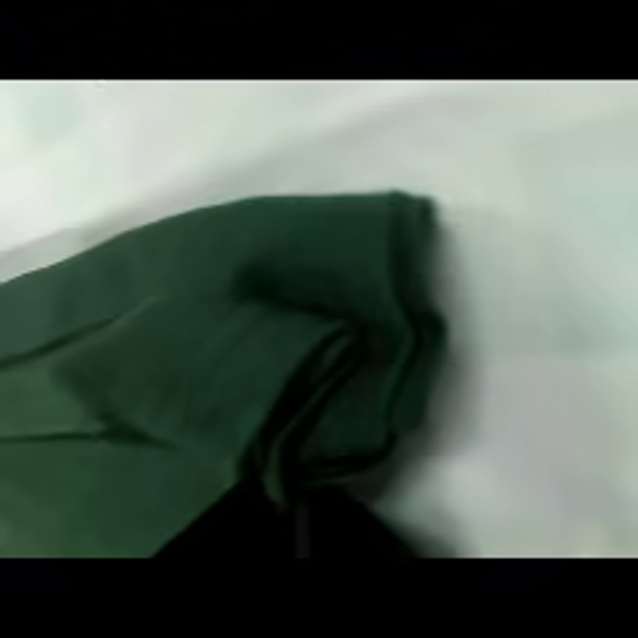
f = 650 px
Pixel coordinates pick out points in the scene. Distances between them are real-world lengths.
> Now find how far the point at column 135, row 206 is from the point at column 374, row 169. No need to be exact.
88 millimetres
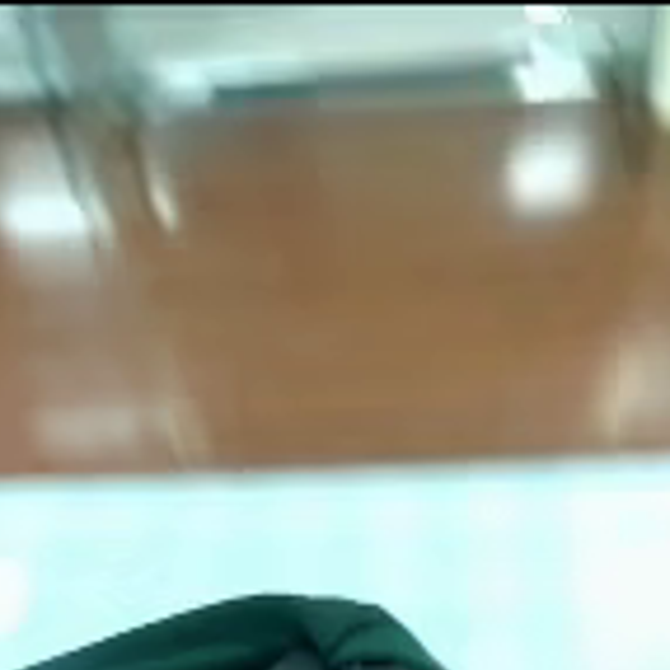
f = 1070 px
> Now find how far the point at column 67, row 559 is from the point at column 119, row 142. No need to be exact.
646 millimetres
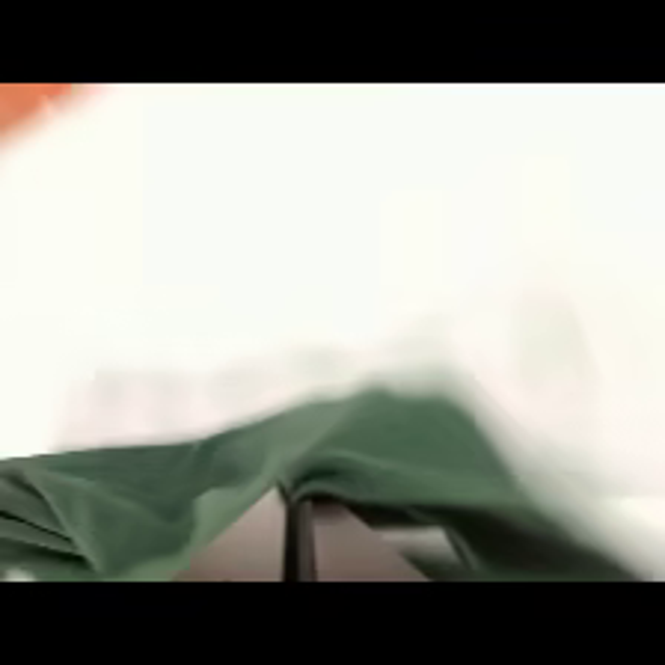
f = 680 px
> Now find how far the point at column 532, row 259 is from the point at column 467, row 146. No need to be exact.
80 millimetres
